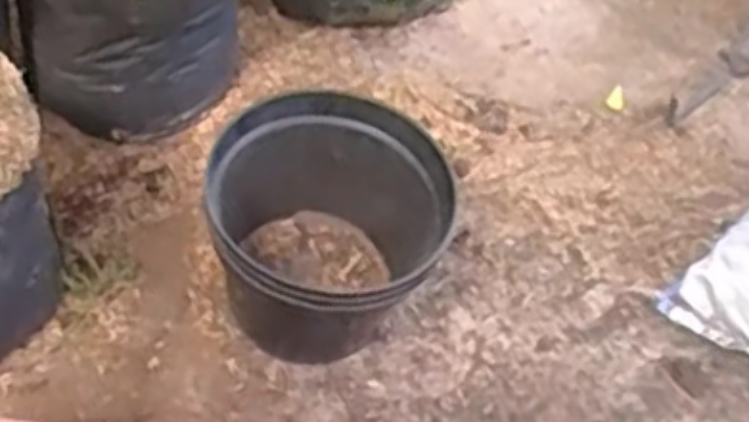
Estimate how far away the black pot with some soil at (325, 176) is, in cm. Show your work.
Edge pixels: (330, 91), (330, 364)
Real size: about 20.4 cm
Apparent size = 364 - 91 = 273 px
Focal length: about 1080 px
Depth = focal length * real size / apparent size = 1080 * 20.4 / 273 = 80.7 cm
